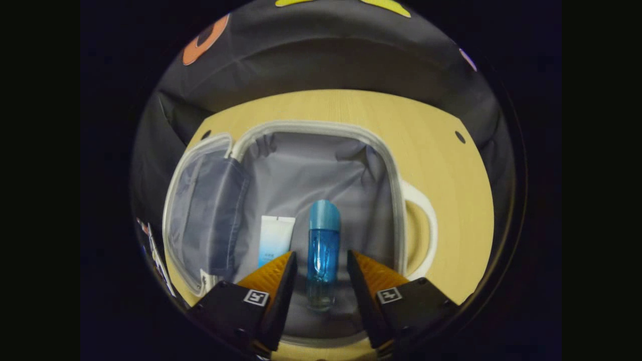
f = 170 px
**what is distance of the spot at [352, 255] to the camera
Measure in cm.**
About 13.7 cm.

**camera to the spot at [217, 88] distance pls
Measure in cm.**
About 33.1 cm from the camera.

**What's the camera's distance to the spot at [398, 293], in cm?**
6.5 cm, roughly.

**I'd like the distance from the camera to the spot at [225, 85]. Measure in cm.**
I'd say 33.7 cm.

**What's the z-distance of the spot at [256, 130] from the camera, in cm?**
Its depth is about 21.0 cm.

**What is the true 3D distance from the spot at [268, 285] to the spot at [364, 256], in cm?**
I'd say 8.5 cm.

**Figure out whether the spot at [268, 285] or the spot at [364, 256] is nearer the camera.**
It looks like the spot at [268, 285] is nearer.

